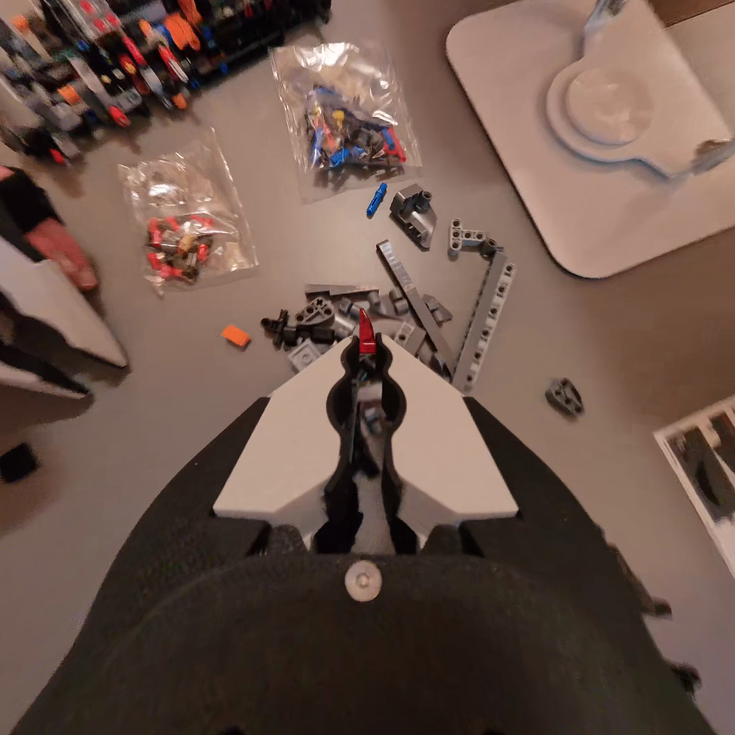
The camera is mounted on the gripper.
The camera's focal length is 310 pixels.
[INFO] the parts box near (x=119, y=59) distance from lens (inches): 7.8
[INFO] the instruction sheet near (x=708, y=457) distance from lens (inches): 7.7
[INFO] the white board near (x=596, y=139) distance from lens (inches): 8.5
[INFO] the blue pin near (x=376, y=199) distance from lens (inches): 8.4
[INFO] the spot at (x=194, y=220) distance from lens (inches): 8.0
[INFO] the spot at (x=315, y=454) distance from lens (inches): 3.0
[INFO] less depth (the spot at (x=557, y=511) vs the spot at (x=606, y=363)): spot at (x=557, y=511)
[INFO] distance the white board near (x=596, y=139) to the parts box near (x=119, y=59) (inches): 12.7
